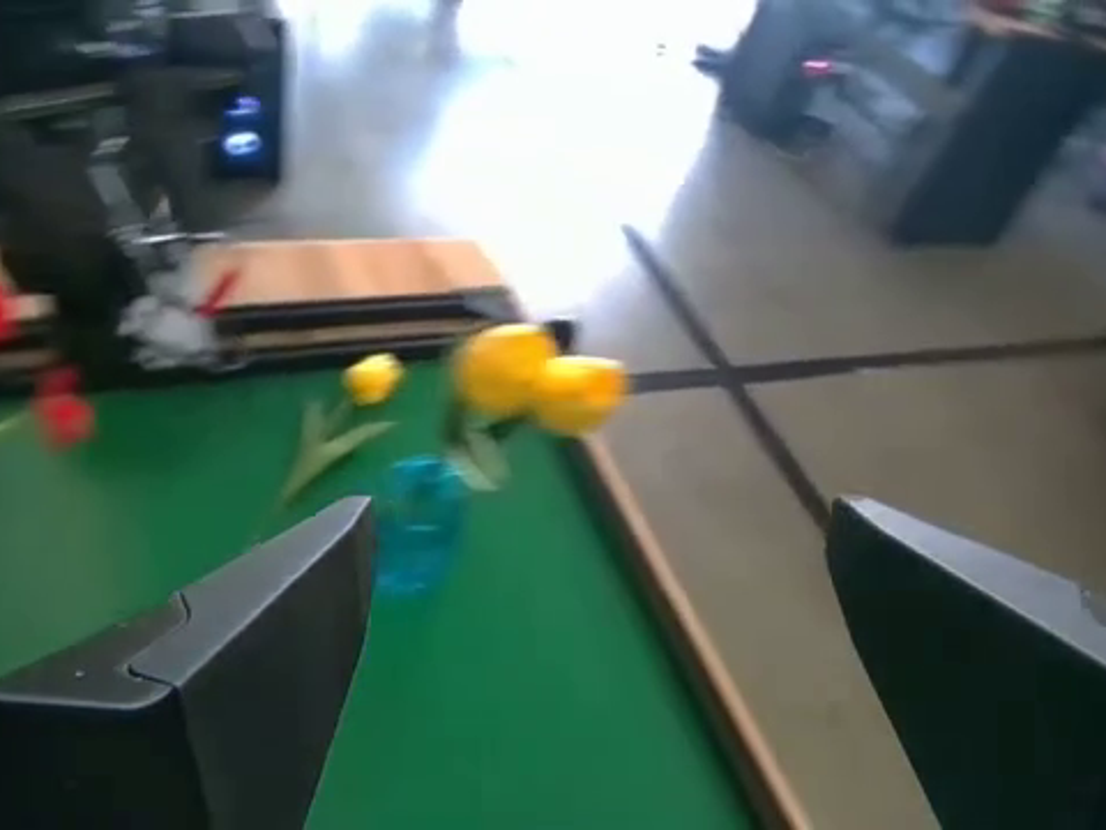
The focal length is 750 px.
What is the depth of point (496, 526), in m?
0.610
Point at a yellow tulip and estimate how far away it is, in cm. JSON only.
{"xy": [374, 379], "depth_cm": 63.6}
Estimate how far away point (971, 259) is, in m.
3.140
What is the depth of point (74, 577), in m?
0.494
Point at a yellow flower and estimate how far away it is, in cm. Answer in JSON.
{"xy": [584, 381], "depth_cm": 29.6}
